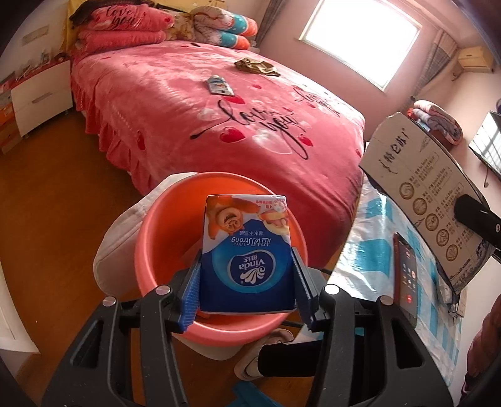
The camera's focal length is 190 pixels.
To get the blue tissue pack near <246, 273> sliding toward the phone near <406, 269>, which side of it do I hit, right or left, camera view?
left
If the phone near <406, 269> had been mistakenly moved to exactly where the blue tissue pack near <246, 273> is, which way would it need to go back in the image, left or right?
right
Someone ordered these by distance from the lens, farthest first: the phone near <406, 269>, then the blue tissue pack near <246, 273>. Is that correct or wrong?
correct
